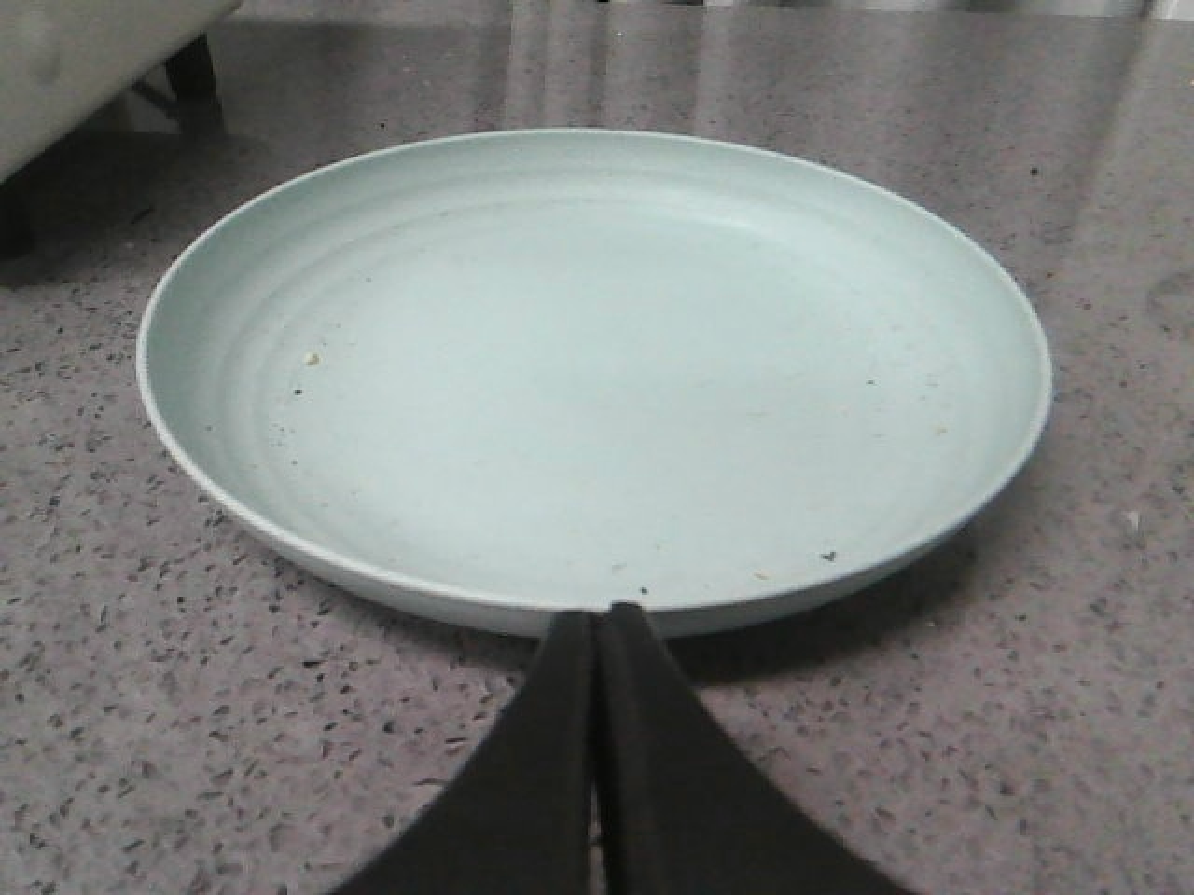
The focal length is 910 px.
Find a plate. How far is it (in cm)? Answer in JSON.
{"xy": [508, 377], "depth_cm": 23.2}
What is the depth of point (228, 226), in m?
0.24
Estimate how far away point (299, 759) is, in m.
0.15
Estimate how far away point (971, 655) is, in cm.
17.1
